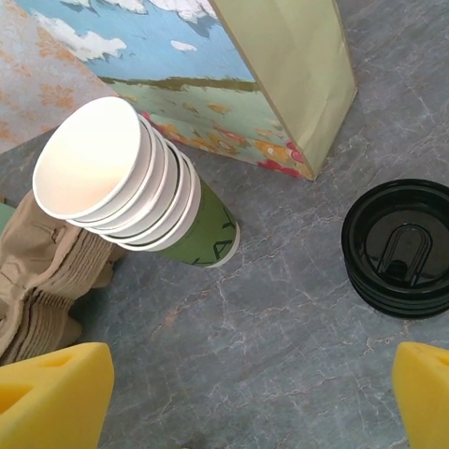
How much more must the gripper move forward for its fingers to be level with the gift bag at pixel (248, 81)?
7.2 inches

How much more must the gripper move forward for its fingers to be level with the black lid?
6.3 inches

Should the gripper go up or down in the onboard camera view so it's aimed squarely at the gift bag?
Up

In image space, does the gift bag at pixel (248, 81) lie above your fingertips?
Yes

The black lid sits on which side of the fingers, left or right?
Right

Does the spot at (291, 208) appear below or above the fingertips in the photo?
Above

